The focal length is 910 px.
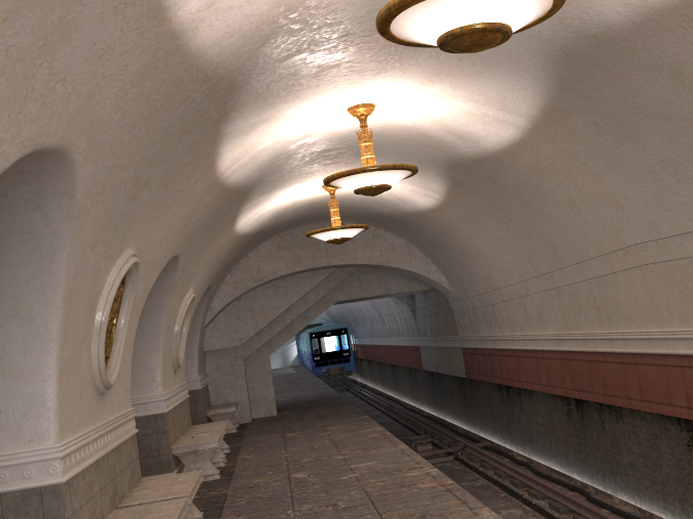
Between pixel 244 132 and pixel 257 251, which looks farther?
pixel 257 251

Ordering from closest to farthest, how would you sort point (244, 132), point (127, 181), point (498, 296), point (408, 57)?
point (127, 181)
point (408, 57)
point (244, 132)
point (498, 296)

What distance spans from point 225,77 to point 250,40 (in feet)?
1.59

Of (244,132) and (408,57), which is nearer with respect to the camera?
(408,57)

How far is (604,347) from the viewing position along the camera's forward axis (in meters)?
11.3

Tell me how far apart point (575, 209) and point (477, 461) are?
24.4 ft

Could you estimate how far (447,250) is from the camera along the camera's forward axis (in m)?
17.2

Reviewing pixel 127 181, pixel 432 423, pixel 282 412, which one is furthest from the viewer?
pixel 432 423

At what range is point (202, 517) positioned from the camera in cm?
923

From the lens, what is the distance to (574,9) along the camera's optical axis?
21.3 ft

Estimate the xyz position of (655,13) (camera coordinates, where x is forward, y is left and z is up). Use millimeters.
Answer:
(6088, -2112, 1683)

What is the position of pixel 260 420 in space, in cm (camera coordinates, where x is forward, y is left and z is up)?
(2034, 189, -357)

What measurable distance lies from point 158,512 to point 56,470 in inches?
51.5

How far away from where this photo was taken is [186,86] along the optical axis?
614 centimetres

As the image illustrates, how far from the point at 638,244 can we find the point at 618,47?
10.2ft

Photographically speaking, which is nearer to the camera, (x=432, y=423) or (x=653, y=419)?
(x=653, y=419)

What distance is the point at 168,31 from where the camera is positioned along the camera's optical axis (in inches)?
199

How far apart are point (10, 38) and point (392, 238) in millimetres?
15760

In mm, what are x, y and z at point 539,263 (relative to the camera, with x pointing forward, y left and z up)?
(12832, -2759, -59)

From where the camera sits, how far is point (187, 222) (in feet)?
32.9

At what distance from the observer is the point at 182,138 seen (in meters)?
7.18

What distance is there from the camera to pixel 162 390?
12128 millimetres

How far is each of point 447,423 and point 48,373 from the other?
17.9 meters
